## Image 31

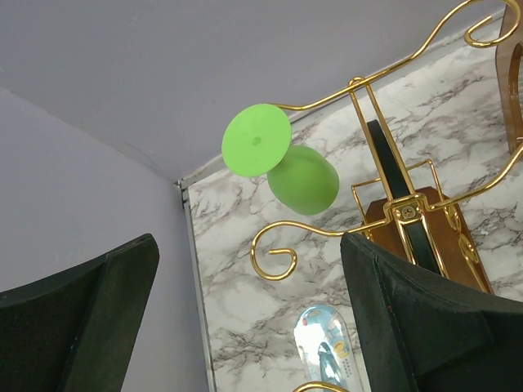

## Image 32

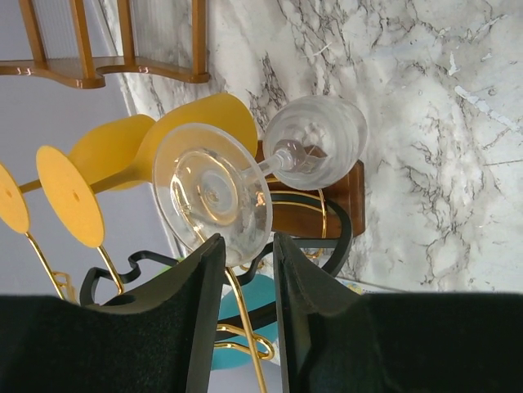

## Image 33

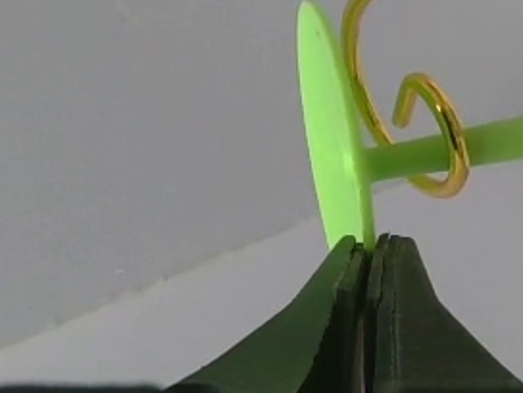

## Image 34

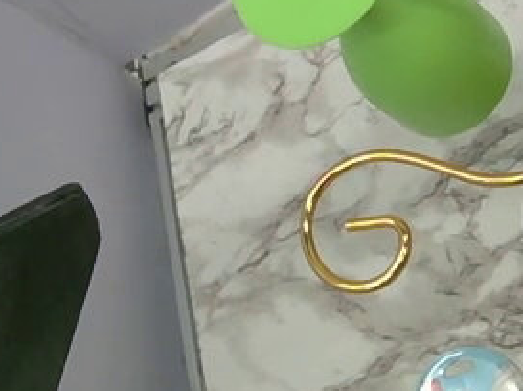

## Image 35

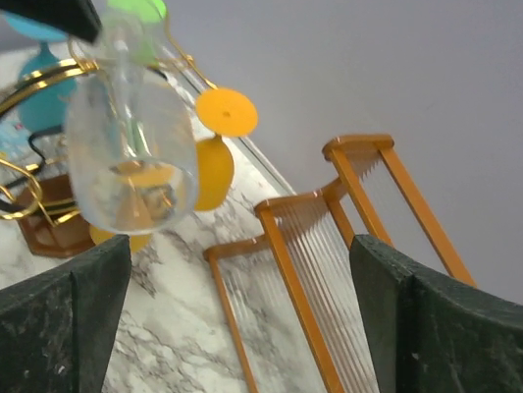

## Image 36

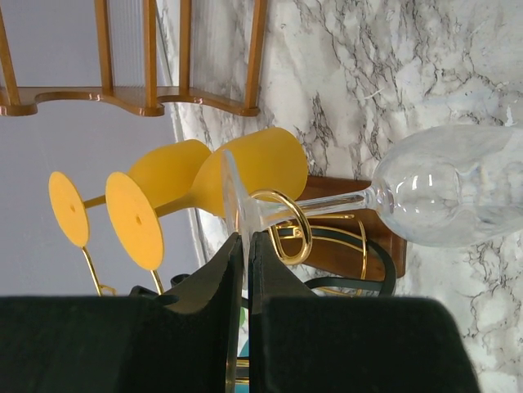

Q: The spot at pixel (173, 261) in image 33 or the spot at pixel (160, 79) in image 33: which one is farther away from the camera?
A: spot at pixel (173, 261) in image 33
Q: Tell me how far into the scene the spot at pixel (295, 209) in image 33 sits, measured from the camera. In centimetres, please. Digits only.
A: 56.5
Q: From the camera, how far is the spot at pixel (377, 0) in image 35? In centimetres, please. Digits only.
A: 54.7
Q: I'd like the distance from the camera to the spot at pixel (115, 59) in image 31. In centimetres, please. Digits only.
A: 47.0
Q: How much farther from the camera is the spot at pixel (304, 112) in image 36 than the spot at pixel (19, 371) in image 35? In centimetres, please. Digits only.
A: 35.7
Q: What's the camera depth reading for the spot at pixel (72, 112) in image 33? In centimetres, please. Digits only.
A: 44.3
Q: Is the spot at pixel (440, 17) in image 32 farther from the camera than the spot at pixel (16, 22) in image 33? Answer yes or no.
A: no
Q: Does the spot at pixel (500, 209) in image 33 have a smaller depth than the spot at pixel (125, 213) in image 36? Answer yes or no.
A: no
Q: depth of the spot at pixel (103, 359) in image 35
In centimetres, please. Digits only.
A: 12.0
